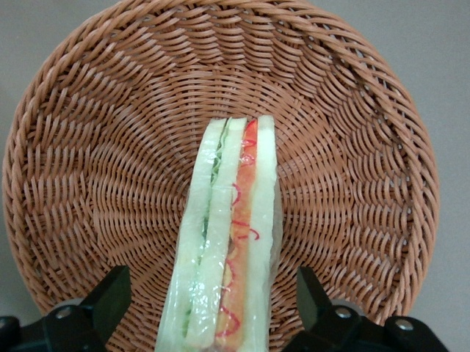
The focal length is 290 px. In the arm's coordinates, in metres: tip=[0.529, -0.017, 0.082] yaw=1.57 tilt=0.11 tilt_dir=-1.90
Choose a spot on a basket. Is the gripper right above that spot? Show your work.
Basket: at (88, 182)
Going straight down, the gripper lands at: (215, 270)
Gap right in the picture ≈ -0.120 m
Gap up in the picture ≈ 0.040 m
Picture right, in the arm's axes = (cos(yaw), sin(yaw)) = (cos(1.57), sin(1.57)) = (0.001, 1.000)
Picture up, in the arm's axes = (-sin(yaw), cos(yaw)) = (-1.000, 0.001)
Move = gap right × picture right + gap up × picture up = -0.120 × (0.001, 1.000) + 0.040 × (-1.000, 0.001) = (-0.040, -0.120) m
Target = tip + move = (0.529, -0.017) + (-0.040, -0.120) = (0.489, -0.137) m
Distance to move = √((-0.040)² + (-0.120)²) = 0.126 m
Lined up (within 0.02 m)? 0.126 ≥ 0.02, so no
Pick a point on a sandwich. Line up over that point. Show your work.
Sandwich: at (228, 242)
Going straight down, the gripper lands at: (215, 270)
Gap right in the picture ≈ 0.010 m
Gap up in the picture ≈ 0.023 m
Picture right, in the arm's axes = (cos(yaw), sin(yaw)) = (cos(1.57), sin(1.57)) = (0.001, 1.000)
Picture up, in the arm's axes = (-sin(yaw), cos(yaw)) = (-1.000, 0.001)
Move = gap right × picture right + gap up × picture up = 0.010 × (0.001, 1.000) + 0.023 × (-1.000, 0.001) = (-0.023, 0.010) m
Target = tip + move = (0.529, -0.017) + (-0.023, 0.010) = (0.506, -0.007) m
Distance to move = √((-0.023)² + 0.010²) = 0.025 m
Already lined up (within 0.02 m)? 0.025 ≥ 0.02, so no
